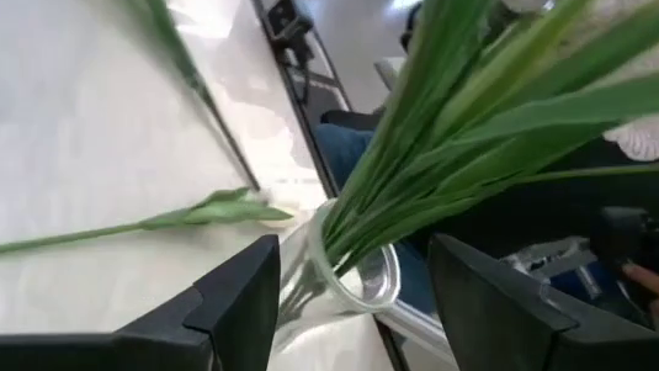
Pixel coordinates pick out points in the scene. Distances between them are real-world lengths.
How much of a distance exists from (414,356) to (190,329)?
0.332 meters

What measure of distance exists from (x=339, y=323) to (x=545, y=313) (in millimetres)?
293

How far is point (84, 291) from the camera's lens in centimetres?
20.9

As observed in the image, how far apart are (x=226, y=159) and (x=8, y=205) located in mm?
156

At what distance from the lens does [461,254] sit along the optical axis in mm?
91

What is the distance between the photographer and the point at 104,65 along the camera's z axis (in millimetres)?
284

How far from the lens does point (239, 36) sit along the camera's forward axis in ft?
1.417

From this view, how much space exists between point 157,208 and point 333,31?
291.7cm

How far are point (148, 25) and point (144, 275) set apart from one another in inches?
8.63

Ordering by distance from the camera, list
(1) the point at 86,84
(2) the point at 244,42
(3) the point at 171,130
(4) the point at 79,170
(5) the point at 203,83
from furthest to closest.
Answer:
(2) the point at 244,42
(5) the point at 203,83
(3) the point at 171,130
(1) the point at 86,84
(4) the point at 79,170

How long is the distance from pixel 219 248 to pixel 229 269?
213mm

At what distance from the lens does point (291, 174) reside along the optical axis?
38.6 centimetres

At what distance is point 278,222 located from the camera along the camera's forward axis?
1.111 ft

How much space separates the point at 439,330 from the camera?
33.0 cm

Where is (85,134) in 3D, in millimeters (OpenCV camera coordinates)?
(-157, -32, 250)

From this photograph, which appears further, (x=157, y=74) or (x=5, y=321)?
(x=157, y=74)

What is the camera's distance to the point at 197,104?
0.335 metres

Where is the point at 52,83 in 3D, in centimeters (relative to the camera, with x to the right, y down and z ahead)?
(-17.8, -6.6, 24.8)

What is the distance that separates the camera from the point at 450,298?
0.093 meters

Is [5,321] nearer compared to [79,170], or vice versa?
[5,321]

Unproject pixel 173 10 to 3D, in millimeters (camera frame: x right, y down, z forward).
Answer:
(-148, -165, 369)

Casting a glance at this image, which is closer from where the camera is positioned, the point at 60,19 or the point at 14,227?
the point at 14,227

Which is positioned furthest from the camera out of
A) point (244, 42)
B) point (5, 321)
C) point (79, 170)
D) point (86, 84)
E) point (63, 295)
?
point (244, 42)
